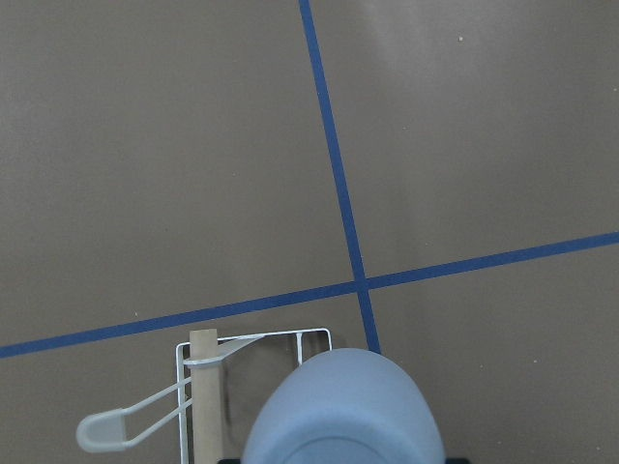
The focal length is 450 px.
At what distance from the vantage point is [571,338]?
38.6 cm

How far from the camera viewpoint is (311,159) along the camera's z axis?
1.392 feet

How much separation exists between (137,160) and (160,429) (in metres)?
0.248

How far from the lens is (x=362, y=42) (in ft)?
1.442

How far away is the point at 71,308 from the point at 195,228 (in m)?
0.136

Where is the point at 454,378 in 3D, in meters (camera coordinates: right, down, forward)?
(0.124, 0.124, 0.386)

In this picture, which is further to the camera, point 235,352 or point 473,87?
point 473,87

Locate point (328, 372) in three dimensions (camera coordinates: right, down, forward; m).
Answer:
(0.007, 0.049, 0.159)

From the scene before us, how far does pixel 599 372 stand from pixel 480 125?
24.0cm

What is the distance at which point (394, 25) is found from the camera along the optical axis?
44.0 cm

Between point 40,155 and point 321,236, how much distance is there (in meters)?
0.289

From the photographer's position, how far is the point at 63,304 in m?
0.416

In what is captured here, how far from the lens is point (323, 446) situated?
0.136 metres

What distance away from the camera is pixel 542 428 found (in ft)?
1.232

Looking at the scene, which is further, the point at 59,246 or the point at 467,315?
the point at 59,246

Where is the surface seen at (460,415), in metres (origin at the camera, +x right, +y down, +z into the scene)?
(0.129, 0.154, 0.381)

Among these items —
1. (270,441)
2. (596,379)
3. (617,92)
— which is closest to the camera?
(270,441)

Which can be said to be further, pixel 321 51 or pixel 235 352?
pixel 321 51

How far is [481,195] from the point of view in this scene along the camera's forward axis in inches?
16.13

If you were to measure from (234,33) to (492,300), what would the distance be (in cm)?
35.5

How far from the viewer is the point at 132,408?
1.227 ft

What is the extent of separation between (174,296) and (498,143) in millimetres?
330

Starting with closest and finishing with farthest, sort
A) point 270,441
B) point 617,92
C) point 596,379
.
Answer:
point 270,441
point 596,379
point 617,92
